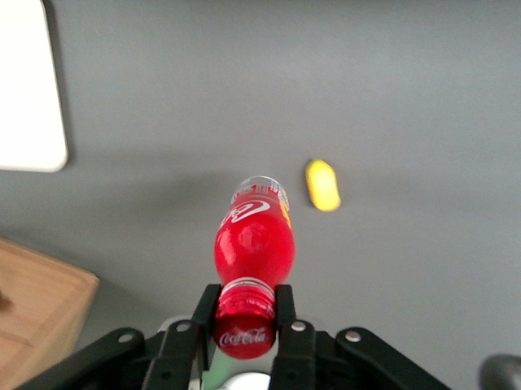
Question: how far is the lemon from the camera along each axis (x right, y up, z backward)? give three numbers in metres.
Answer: (0.093, 0.018, -0.500)

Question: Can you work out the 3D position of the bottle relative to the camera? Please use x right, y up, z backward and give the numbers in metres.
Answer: (-0.007, -0.027, -0.169)

